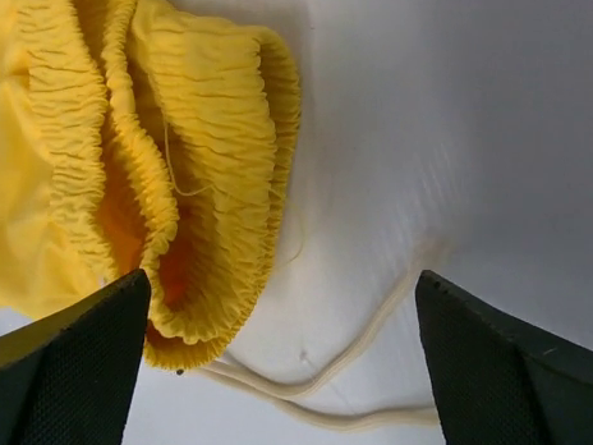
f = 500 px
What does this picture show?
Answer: A bright yellow piece of fabric with a gathered, stretchy edge lies on a pale surface near some cream-coloured cord, with two black gripper fingers at the bottom corners.
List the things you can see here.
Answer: I can see yellow gathered fabric, pale cord, a thin loose thread, a light surface and two black gripper fingers.
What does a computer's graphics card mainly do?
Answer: Produces images for the display.
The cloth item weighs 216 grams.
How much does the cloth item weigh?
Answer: It weighs 216 grams.
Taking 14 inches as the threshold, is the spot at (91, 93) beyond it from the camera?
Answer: no
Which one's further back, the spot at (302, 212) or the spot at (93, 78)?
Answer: the spot at (302, 212)
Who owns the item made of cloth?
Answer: Can't tell from the photo.
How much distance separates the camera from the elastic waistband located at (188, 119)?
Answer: 6.6 inches
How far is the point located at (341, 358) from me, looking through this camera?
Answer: 8.3 inches
